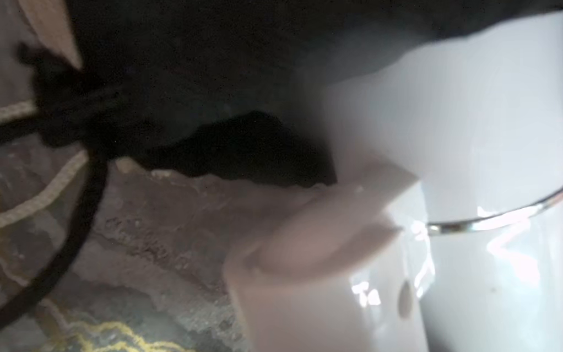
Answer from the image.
Measure the straight-line distance from point (x=404, y=283) to point (x=182, y=263). In centimetres, please.
Answer:
10
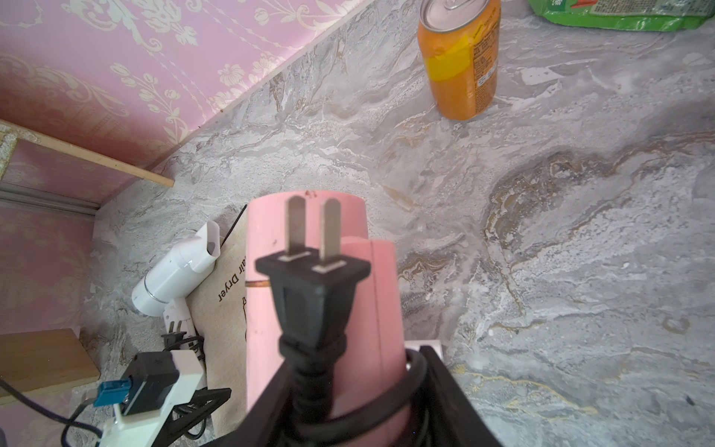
Measure the straight-line distance from point (x=375, y=72) to point (x=99, y=209). In centimetres, please.
Answer:
80
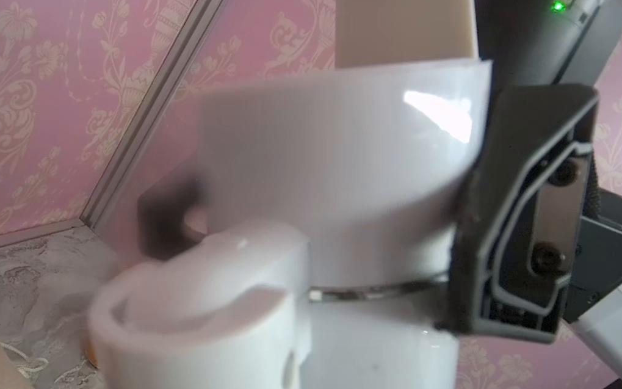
Measure the straight-line distance from point (x=518, y=3) to point (x=5, y=7). In centimetres, please.
Answer:
47
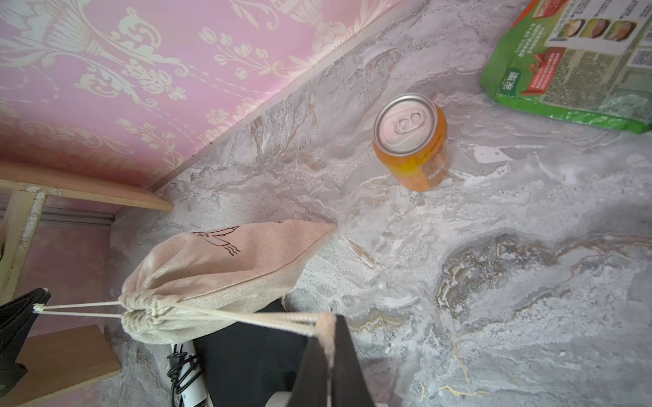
Measure the straight-line distance from point (x=403, y=244) to point (x=418, y=92). In centimetres, please.
Answer:
20
